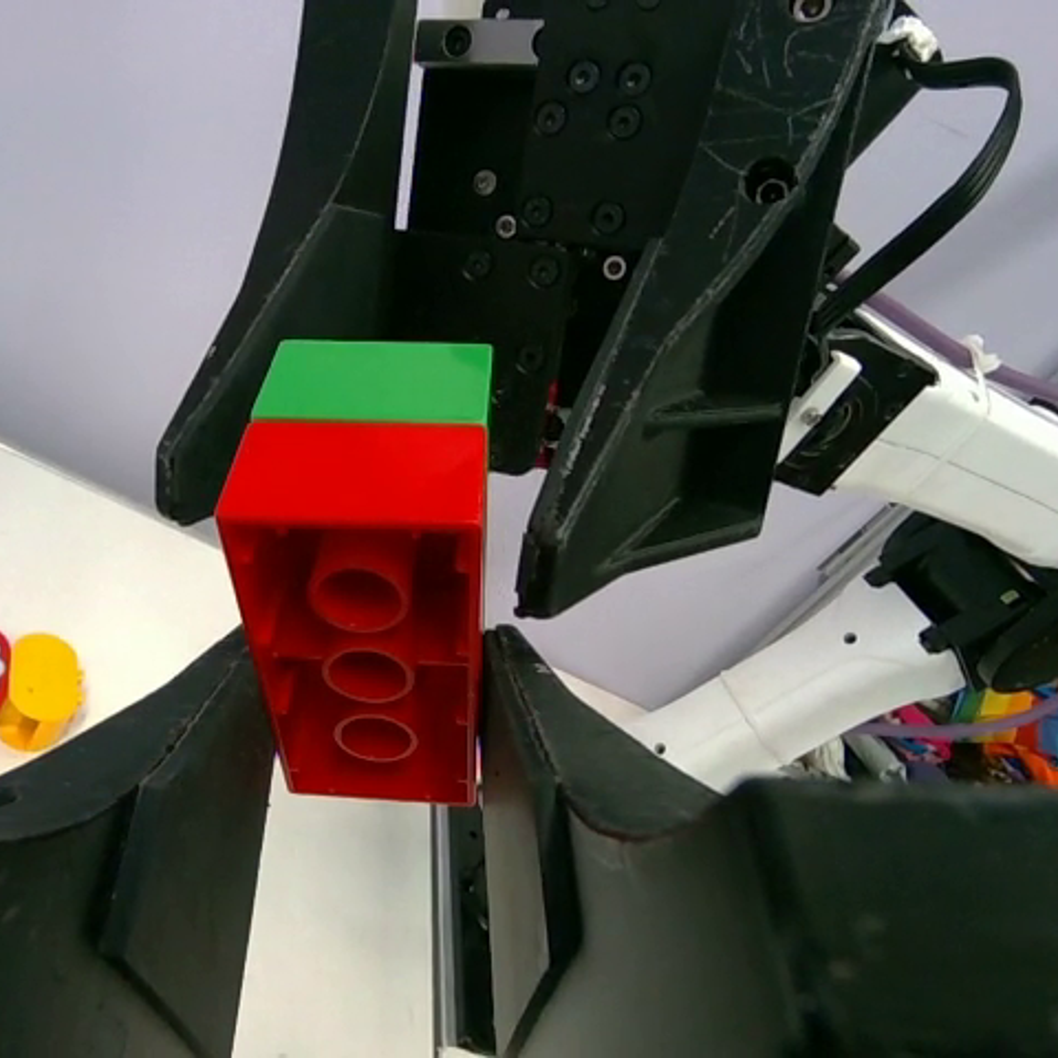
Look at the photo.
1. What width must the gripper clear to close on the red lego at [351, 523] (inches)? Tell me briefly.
The estimated width of the red lego at [351, 523] is 1.2 in.
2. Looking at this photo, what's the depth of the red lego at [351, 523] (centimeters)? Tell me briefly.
The red lego at [351, 523] lies at roughly 9.7 cm from the camera.
